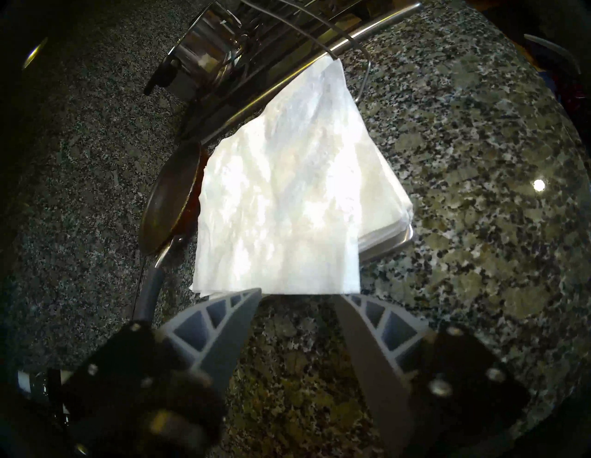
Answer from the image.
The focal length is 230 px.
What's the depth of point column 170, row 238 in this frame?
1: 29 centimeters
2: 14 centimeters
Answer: 1
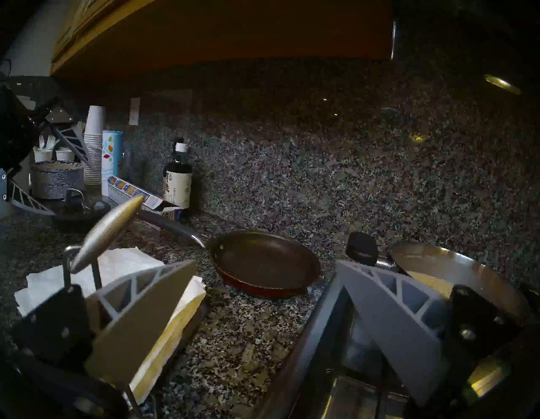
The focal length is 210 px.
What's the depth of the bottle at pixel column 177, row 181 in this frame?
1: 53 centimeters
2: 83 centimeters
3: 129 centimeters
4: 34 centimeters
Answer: 1
